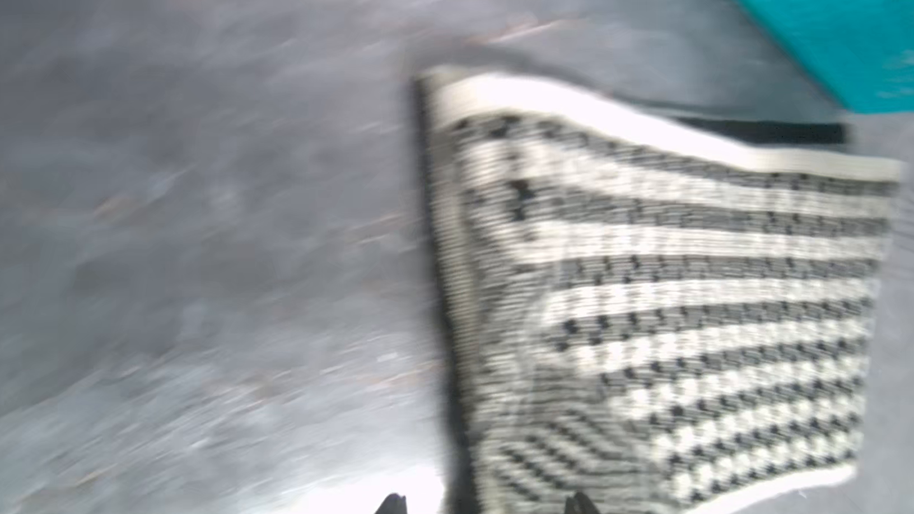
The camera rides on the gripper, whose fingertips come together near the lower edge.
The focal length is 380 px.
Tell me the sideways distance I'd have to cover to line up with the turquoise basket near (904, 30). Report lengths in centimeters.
24.9 cm to the right.
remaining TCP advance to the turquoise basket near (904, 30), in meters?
0.203 m.
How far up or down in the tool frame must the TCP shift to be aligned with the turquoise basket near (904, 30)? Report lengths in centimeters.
11.9 cm up.
